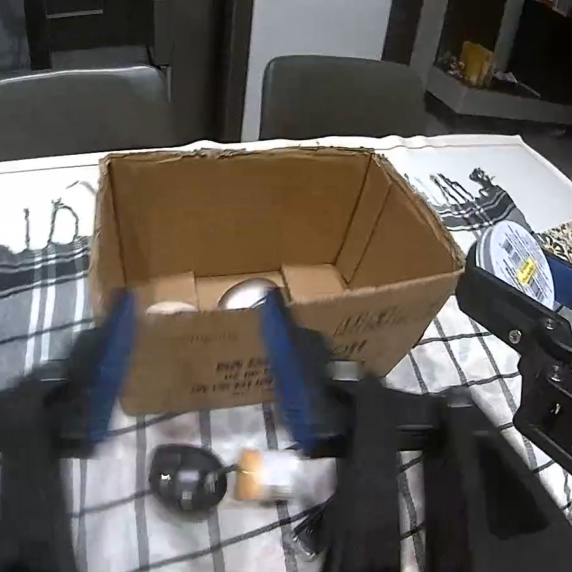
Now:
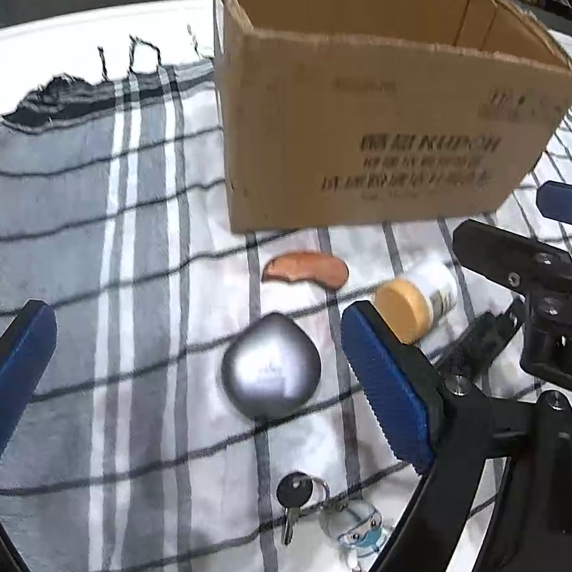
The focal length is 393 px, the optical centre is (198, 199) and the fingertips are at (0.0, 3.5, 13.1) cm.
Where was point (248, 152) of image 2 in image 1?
[125, 374]
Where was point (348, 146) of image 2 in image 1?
[208, 369]
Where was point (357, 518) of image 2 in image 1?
out of view
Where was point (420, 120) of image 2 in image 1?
[269, 351]
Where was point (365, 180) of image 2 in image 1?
[231, 385]
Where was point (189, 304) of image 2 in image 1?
[87, 475]
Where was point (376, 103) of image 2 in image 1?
[225, 345]
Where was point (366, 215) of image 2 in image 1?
[243, 400]
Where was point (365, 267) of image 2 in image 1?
[241, 444]
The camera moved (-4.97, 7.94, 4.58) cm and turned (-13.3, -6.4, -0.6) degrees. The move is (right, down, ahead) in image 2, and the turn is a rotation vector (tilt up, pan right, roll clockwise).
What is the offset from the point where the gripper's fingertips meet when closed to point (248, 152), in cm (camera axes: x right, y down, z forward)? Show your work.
Same point in image 1: (125, 374)
Lens distortion: too large to triangulate
Depth by eye ≈ 19.8 cm
Right of the camera = (x − centre x) × depth ÷ focal length = (248 − 198) × 19.8 ÷ 393 = 2.5 cm
Down from the camera = (y − centre y) × depth ÷ focal length = (152 − 199) × 19.8 ÷ 393 = -2.4 cm
Offset = (right, down, depth) − fingertips = (2.5, -2.4, 19.8) − (0.0, 3.5, 13.1) = (2.5, -5.9, 6.7) cm
If I closed now, would that point be between the fingertips? no
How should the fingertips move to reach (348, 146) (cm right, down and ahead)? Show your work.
Same point in image 1: (208, 369)
Lens distortion: too large to triangulate
Depth by eye ≈ 19.4 cm
Right of the camera ≈ 7.9 cm
Down from the camera ≈ -2.8 cm
Offset = (right, down, depth) − fingertips = (7.9, -2.8, 19.4) − (0.0, 3.5, 13.1) = (7.9, -6.3, 6.3) cm
If I closed now, would that point be between the fingertips? no
